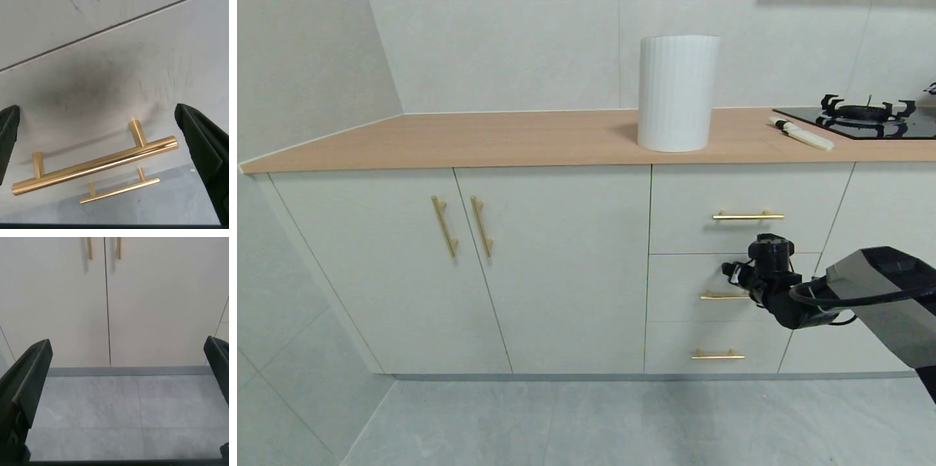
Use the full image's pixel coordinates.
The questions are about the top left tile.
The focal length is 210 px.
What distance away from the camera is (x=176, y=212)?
1.895ft

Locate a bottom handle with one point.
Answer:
(119,190)

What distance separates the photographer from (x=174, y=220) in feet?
1.855

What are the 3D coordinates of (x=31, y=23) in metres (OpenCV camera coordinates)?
(-0.040, -0.045, 0.096)

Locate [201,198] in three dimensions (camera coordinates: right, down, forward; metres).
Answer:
(0.224, 0.221, 0.583)

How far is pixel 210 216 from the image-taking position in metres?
0.559

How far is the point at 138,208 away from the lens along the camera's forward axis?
593mm

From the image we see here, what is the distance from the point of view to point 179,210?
1.900 ft

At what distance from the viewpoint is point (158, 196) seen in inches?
23.62

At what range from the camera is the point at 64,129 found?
17.5 cm

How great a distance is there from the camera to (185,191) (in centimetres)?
59.6
